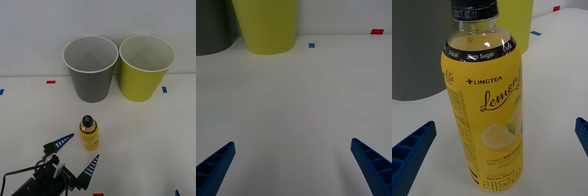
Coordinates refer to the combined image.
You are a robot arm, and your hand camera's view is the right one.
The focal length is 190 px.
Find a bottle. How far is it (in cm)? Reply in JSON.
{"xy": [483, 94], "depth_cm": 13.1}
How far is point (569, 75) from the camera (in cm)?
38.8
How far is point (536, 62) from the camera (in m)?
0.443
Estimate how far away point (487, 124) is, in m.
0.147
